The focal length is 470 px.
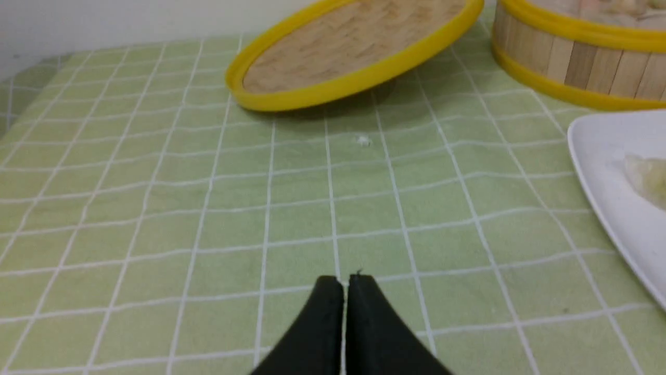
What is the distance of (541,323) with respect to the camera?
254 mm

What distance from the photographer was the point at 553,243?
29.3 centimetres

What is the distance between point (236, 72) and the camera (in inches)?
18.87

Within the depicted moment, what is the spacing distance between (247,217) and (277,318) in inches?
3.50

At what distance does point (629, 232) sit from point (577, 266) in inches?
1.73

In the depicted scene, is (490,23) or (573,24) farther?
(490,23)

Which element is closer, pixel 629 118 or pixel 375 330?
pixel 375 330

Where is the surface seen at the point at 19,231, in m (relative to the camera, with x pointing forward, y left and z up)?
(0.341, 0.228, -0.028)

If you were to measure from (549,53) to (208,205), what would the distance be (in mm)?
307

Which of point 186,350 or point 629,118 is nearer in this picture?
point 186,350

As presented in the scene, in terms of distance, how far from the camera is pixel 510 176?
343 mm

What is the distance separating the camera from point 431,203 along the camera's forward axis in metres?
0.330

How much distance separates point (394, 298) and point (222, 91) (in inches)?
11.63

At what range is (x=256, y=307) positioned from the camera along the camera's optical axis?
0.277 meters

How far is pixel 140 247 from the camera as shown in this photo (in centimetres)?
32.0

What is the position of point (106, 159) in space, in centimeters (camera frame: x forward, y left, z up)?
(40.0, 19.4, 2.9)

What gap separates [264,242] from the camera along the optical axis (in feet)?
1.034

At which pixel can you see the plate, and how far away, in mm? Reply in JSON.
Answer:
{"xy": [599, 171], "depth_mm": 327}
